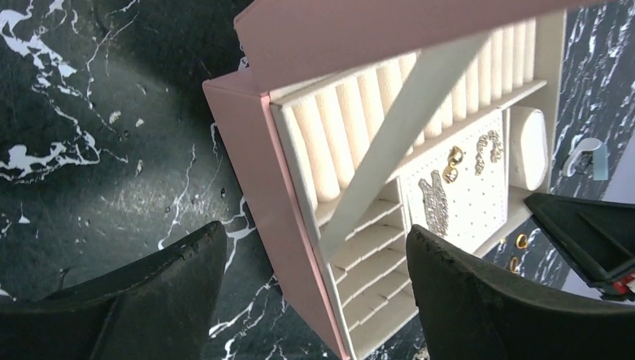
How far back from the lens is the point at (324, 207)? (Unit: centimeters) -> Its depth is about 17.8cm.
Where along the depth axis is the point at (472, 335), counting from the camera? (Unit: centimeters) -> Its depth is about 8.4cm.
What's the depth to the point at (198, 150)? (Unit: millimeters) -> I'd say 207mm.
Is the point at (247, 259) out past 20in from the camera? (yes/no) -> No
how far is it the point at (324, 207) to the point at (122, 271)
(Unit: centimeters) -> About 10.3cm apart.
